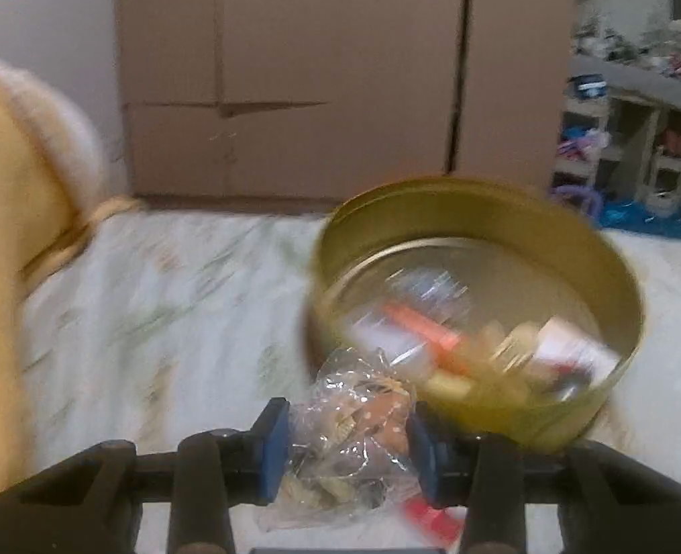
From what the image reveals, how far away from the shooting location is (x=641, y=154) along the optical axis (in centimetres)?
190.3

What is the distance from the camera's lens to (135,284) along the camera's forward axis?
45.5cm

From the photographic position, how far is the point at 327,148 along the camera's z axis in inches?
67.65

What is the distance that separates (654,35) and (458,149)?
136.7 cm

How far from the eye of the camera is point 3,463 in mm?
229

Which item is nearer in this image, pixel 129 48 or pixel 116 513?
pixel 116 513

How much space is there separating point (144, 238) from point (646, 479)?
0.536 m

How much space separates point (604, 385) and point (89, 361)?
387 millimetres

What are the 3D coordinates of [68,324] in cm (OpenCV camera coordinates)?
(-24.5, 4.1, 40.1)

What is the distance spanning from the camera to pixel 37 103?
0.398 metres

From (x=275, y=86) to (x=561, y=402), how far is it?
1.576 metres

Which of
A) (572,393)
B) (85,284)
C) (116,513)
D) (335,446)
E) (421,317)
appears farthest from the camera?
(85,284)

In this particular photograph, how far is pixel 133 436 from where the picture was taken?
1.060 feet

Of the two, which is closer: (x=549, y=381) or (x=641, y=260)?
(x=549, y=381)

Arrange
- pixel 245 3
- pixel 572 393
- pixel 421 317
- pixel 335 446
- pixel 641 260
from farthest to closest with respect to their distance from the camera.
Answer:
1. pixel 245 3
2. pixel 641 260
3. pixel 421 317
4. pixel 572 393
5. pixel 335 446

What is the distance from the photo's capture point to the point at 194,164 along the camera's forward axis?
1798 millimetres

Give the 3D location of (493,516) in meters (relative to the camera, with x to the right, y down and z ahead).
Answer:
(0.024, 0.037, 0.068)

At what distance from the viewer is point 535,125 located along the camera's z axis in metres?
1.600

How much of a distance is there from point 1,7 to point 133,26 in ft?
2.122

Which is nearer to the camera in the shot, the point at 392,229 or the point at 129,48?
the point at 392,229

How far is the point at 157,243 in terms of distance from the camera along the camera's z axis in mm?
514

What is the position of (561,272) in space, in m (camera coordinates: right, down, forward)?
(0.223, -0.006, 0.471)

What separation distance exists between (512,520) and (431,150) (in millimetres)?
1711
